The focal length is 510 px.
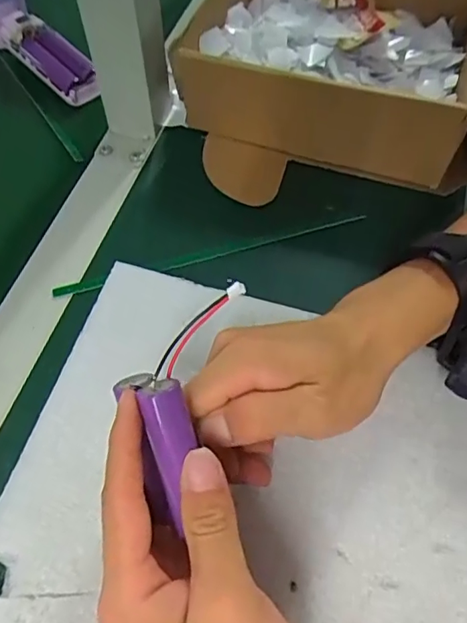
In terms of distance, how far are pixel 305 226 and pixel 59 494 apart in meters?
0.23

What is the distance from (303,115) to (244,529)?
0.874 feet

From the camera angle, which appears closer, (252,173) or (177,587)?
(177,587)

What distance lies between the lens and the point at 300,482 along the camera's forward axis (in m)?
0.27

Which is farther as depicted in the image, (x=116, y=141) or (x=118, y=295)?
(x=116, y=141)

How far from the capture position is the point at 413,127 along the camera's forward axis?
335 millimetres

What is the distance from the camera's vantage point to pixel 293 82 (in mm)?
329

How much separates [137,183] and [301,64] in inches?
6.47

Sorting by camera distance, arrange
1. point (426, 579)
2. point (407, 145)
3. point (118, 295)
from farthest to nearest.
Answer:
point (407, 145) > point (118, 295) > point (426, 579)

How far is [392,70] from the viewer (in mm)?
410

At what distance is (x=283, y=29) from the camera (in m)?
0.43

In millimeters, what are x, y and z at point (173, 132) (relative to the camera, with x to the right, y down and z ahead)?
(-48, -144, 407)

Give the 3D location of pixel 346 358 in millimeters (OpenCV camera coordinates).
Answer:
(51, 21, 235)

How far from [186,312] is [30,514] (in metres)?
0.14

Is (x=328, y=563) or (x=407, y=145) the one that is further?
(x=407, y=145)

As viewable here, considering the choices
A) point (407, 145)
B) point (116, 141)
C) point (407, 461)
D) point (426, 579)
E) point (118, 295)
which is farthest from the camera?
point (116, 141)

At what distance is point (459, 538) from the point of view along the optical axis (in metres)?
0.26

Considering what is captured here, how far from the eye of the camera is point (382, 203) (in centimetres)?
37.0

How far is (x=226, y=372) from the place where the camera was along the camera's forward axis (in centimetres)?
22.4

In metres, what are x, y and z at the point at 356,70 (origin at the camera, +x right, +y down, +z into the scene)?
(0.099, -0.193, 0.404)

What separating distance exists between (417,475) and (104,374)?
0.581 ft

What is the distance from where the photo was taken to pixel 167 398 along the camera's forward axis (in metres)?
0.21

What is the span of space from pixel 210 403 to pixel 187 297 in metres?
0.11
